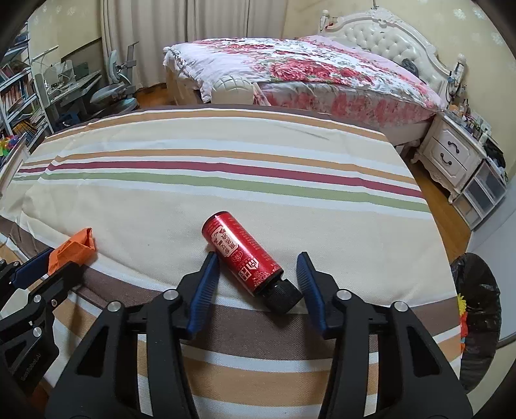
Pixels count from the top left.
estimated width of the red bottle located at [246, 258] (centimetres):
2.2
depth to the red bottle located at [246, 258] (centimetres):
10.7
